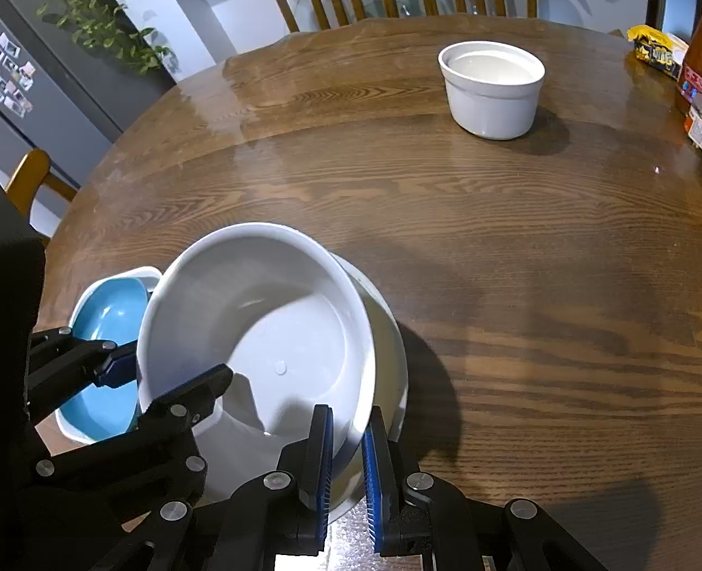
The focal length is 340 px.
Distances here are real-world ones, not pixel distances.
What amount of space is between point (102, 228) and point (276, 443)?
39.1 centimetres

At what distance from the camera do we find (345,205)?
0.25 m

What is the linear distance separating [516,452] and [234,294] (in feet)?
0.55

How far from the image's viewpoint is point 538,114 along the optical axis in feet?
0.83

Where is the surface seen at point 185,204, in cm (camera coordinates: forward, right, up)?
(31.2, -16.8, 8.7)

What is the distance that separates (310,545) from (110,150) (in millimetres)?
725

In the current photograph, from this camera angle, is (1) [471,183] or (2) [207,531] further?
(1) [471,183]

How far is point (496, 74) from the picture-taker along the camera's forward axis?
23.5 cm

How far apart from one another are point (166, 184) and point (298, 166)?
7.05 inches

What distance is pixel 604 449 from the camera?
5.10 inches

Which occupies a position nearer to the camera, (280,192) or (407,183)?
(407,183)

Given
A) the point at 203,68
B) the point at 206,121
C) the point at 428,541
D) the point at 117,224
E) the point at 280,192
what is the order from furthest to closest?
the point at 203,68 > the point at 206,121 > the point at 117,224 > the point at 280,192 > the point at 428,541

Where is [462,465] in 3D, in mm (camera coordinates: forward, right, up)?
(149, 58, -91)

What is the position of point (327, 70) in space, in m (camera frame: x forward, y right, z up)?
(0.375, -0.028, 0.280)

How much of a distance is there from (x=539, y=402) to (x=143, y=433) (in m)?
0.19

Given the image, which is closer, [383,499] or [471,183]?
[383,499]

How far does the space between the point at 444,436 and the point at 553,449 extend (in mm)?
62

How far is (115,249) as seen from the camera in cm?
32.2

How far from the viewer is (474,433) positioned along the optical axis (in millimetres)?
156

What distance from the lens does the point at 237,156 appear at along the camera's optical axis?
324 mm

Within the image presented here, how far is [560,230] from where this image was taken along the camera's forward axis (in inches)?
7.71

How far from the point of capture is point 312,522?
0.06 m

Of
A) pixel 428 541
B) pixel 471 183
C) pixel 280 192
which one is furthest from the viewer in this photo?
pixel 280 192
